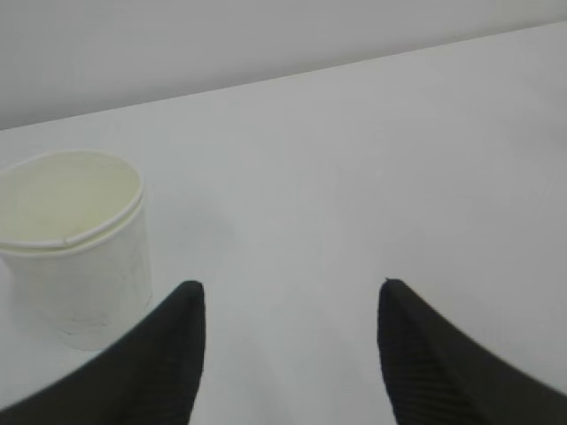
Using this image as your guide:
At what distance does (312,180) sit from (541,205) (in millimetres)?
168

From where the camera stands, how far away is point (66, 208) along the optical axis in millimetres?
236

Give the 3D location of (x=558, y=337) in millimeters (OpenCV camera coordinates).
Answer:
(146, 74, 233)

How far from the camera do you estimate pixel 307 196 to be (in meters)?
0.329

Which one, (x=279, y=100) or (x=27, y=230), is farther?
(x=279, y=100)

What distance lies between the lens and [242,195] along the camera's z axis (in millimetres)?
331

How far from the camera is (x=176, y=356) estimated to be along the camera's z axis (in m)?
0.090

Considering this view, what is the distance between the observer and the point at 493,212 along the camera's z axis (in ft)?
1.034

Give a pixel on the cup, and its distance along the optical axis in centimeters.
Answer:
[74,251], 17.5 centimeters

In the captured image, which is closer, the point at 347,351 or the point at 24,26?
the point at 347,351

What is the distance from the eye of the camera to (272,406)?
20.4cm

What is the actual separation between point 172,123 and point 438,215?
257mm

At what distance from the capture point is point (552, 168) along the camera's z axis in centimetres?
35.8

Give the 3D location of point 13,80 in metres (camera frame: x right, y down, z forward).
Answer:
(-0.257, -0.112, 0.419)

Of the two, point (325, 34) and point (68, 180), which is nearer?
point (68, 180)

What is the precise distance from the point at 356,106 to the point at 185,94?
19.6cm

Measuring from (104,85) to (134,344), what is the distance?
43.2 cm

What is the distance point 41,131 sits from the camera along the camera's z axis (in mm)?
407
